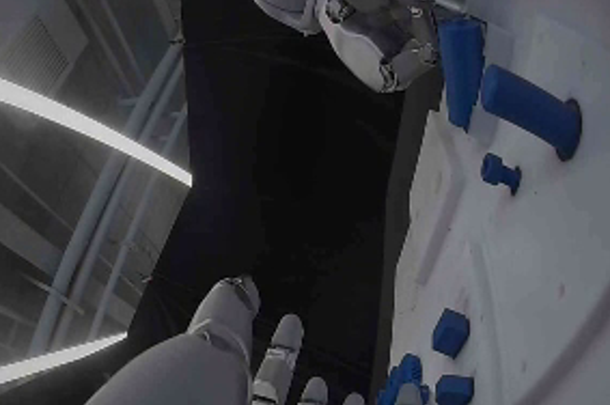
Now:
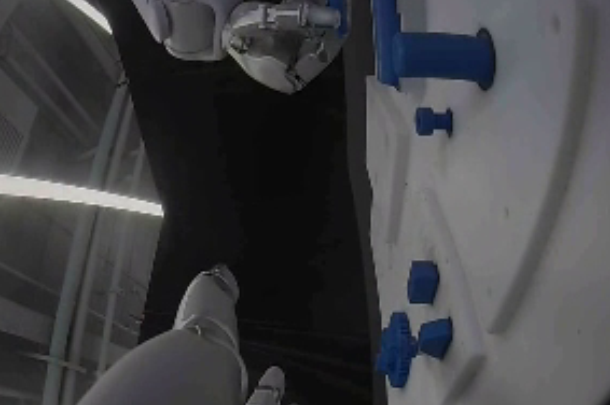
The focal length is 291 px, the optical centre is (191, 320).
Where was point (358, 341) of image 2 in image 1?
[356, 372]
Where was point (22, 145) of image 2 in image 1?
[65, 72]
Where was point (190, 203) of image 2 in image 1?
[218, 182]
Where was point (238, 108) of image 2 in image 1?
[287, 103]
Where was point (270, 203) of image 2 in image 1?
[299, 207]
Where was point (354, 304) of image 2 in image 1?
[359, 335]
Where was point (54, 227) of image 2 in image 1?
[81, 163]
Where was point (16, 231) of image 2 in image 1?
[42, 155]
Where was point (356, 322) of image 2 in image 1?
[358, 352]
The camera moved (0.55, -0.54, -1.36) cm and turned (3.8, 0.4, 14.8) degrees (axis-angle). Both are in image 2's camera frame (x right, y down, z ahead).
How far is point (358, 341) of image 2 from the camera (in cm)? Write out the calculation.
Same point in image 1: (356, 372)
Lens distortion: too large to triangulate
Estimated depth ~ 113.4 cm
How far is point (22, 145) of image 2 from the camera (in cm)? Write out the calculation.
Same point in image 1: (65, 72)
Lens distortion: too large to triangulate
Estimated depth ~ 222.1 cm
